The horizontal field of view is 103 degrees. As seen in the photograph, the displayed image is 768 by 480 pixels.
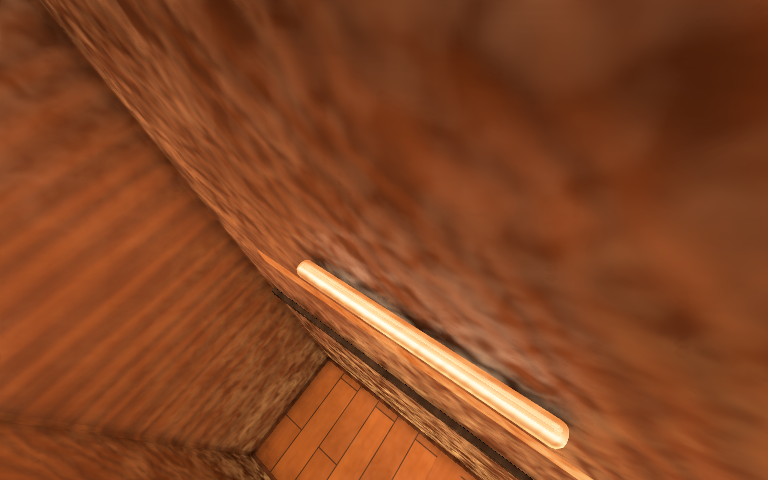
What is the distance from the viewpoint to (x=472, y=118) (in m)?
0.106

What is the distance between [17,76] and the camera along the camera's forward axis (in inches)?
12.38

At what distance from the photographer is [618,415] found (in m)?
0.184

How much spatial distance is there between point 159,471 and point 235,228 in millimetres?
491

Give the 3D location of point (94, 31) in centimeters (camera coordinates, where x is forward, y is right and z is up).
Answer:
(26.9, -25.2, 18.1)

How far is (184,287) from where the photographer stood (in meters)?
0.565

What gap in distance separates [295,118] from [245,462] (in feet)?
3.635

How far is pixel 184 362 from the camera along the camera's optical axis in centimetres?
63.6

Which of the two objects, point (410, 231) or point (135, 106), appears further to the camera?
point (135, 106)

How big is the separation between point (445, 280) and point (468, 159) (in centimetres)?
9.7

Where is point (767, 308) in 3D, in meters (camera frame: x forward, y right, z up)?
(0.090, 0.112, -0.020)

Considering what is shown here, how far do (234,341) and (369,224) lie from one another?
2.206ft

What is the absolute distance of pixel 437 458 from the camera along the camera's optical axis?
946mm

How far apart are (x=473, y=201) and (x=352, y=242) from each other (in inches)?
5.20

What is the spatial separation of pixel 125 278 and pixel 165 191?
14.9cm

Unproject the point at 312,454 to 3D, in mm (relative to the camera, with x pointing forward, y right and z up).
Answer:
(990, -229, -686)

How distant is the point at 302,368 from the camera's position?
105.1 cm

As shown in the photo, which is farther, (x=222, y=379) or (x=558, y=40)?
(x=222, y=379)

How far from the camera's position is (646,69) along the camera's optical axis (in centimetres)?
7.0

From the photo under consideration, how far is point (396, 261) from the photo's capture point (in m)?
0.222

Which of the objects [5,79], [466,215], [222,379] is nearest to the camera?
[466,215]

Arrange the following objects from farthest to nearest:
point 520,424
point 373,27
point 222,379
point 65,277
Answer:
point 222,379 → point 65,277 → point 520,424 → point 373,27

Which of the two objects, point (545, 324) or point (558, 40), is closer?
point (558, 40)
